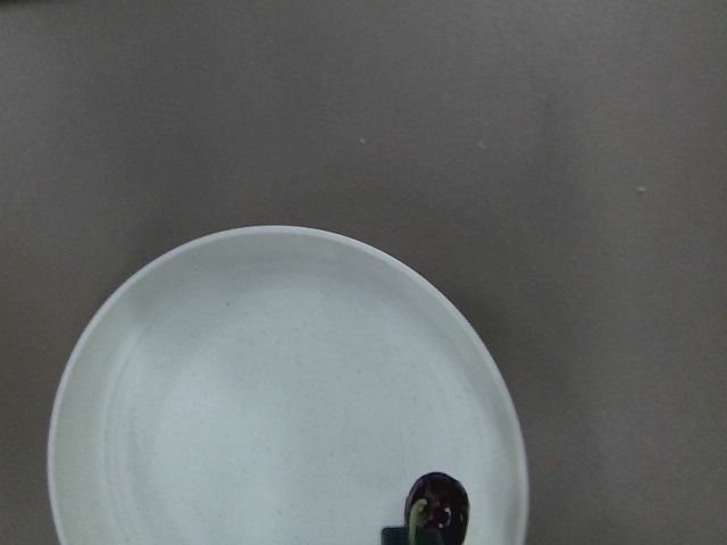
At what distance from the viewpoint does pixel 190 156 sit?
0.249 meters

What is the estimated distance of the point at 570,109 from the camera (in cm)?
22.3

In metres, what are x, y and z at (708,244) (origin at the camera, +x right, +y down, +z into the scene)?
(0.140, -0.011, 0.214)

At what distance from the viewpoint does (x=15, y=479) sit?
0.258 metres

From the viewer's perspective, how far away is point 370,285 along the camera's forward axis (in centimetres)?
22.2

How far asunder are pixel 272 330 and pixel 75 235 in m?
0.112

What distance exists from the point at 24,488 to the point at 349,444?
0.545 feet

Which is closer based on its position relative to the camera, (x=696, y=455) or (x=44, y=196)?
(x=696, y=455)

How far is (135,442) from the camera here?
0.780ft

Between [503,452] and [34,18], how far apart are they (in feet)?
0.999

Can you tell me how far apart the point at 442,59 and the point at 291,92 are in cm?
7.0

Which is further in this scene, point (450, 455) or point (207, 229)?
point (207, 229)

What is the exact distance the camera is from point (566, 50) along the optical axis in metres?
0.224

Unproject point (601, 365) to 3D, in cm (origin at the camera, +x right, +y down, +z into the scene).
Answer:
(9.8, 3.9, 21.9)

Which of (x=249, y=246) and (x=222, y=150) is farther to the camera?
(x=222, y=150)

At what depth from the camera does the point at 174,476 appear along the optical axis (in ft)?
0.780

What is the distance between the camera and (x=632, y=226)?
0.717ft

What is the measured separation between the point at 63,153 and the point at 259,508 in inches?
7.67

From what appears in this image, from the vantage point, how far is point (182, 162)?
250 millimetres

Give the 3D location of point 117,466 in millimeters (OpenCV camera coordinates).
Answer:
(-111, 88, 235)

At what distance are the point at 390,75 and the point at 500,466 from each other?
0.173 meters
